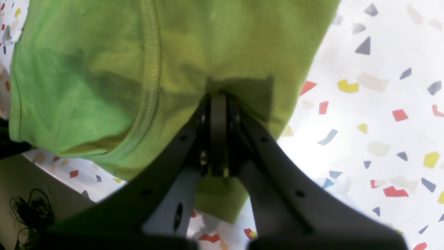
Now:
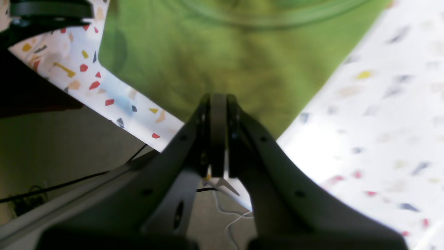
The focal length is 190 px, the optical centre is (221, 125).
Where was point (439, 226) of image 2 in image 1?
out of view
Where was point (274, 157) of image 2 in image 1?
on the gripper
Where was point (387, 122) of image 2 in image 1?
hidden
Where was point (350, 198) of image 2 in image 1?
out of view
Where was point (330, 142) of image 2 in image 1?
hidden
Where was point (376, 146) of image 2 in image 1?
hidden
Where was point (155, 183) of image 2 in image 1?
on the gripper
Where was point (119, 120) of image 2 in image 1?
[85, 190]
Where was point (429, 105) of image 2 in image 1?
[351, 197]
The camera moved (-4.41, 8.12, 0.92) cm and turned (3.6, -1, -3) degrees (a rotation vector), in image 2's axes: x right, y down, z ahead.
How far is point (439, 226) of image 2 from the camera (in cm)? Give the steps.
Match in image 1: out of view, so can't triangulate
Depth by eye ≈ 14.1 cm
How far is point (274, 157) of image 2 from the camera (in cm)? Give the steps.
Match in image 1: it moves with the camera, so can't triangulate
Depth by eye ≈ 7.2 cm
